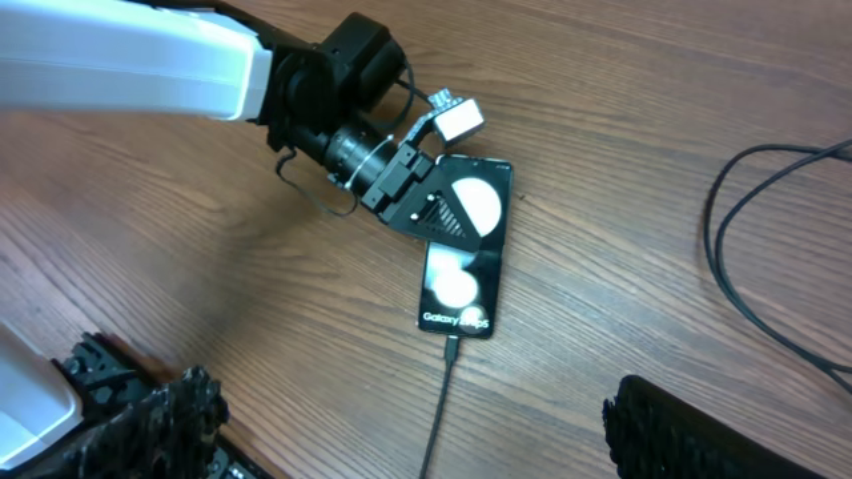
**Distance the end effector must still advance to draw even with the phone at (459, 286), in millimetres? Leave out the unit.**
290

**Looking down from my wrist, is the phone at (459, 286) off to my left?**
no

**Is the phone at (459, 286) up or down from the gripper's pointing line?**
down

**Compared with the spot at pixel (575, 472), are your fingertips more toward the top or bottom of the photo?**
top

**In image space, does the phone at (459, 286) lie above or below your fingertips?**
above

